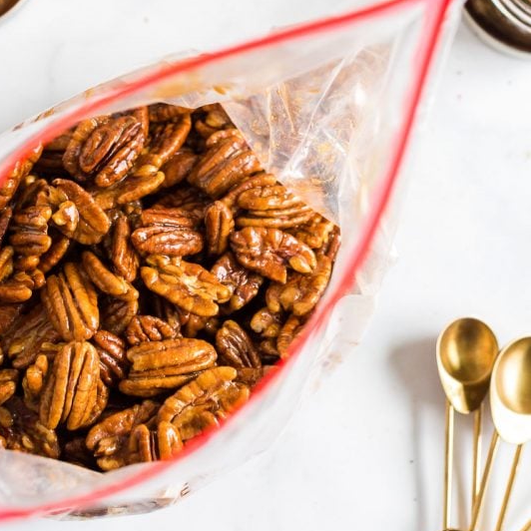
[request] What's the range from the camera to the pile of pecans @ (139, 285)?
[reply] The depth is 49.7 centimeters.
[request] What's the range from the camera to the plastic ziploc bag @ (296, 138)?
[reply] The depth is 49.5 centimeters.
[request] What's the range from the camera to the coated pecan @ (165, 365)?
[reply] The depth is 47.7 centimeters.
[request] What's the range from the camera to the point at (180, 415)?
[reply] The depth is 46.7 centimeters.
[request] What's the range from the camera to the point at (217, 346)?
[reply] The depth is 48.6 centimeters.
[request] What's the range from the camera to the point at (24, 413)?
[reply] The depth is 48.3 centimeters.
